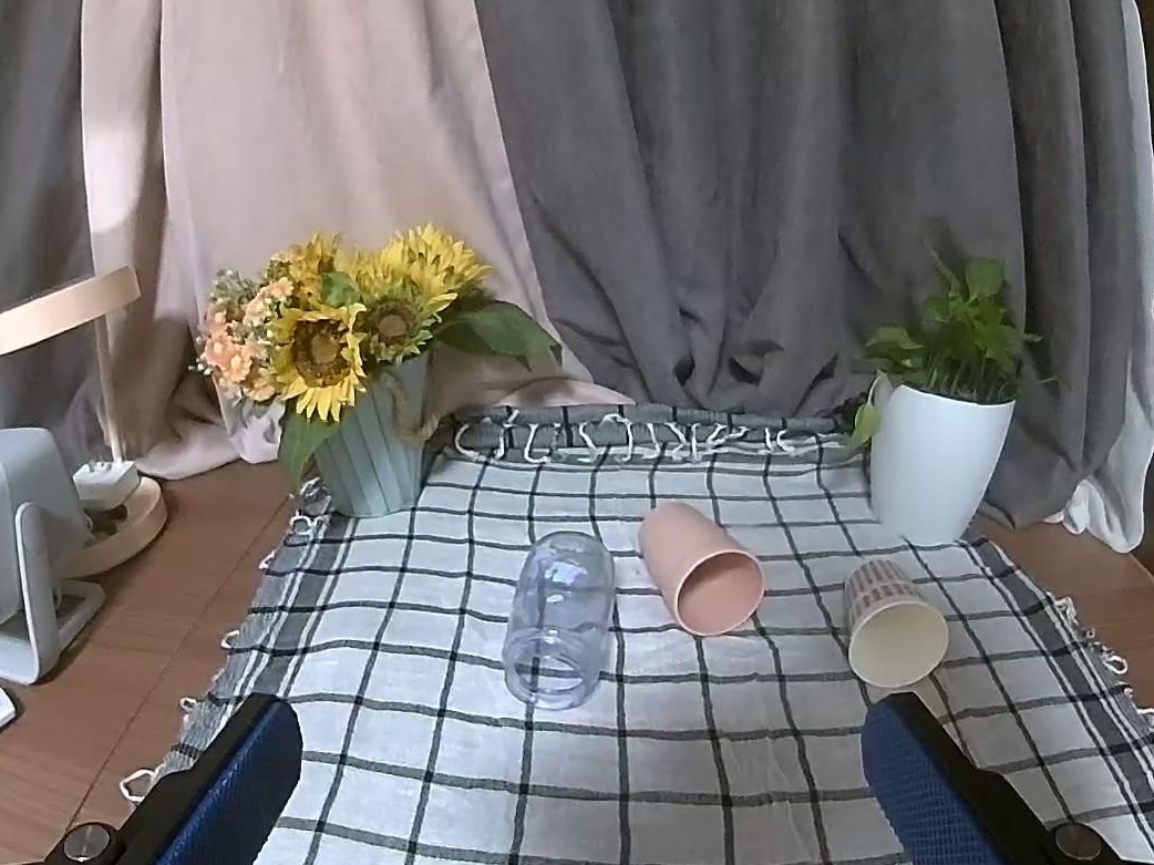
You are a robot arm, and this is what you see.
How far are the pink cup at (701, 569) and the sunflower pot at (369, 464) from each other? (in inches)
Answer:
~13.0 inches.
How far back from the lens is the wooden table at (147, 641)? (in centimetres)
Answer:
~49.7 centimetres.
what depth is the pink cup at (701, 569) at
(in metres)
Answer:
~0.525 metres.
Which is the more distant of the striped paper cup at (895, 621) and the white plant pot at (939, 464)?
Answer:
The white plant pot.
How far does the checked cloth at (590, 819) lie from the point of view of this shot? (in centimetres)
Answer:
~36.6 centimetres.
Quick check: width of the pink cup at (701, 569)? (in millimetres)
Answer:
~68 millimetres.
